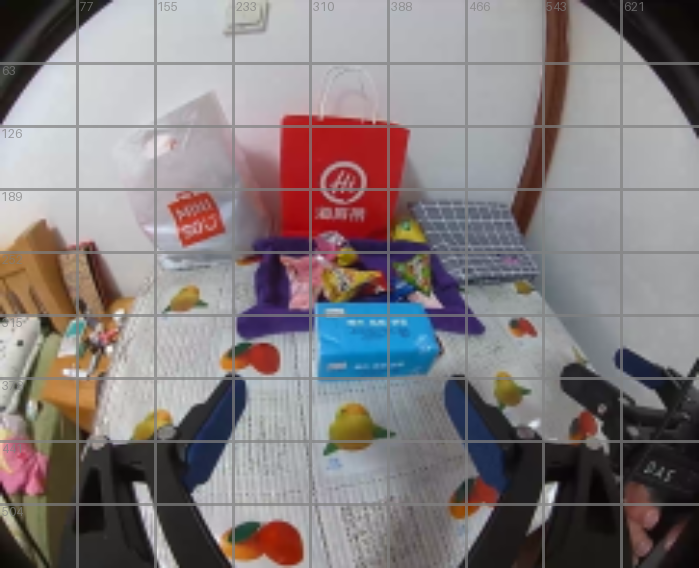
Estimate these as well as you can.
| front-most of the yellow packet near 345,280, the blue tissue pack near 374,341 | the blue tissue pack |
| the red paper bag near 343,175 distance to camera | 17.4 inches |
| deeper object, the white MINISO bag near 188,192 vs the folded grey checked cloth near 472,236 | the folded grey checked cloth |
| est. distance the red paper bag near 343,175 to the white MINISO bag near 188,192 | 10.7 inches |
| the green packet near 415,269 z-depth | 17.5 inches |
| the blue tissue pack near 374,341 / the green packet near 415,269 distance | 7.3 inches |
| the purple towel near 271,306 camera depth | 14.6 inches |
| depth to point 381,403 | 12.5 inches |
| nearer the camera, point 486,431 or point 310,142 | point 486,431 |
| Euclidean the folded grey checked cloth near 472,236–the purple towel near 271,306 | 19.8 inches |
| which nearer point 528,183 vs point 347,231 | point 347,231 |
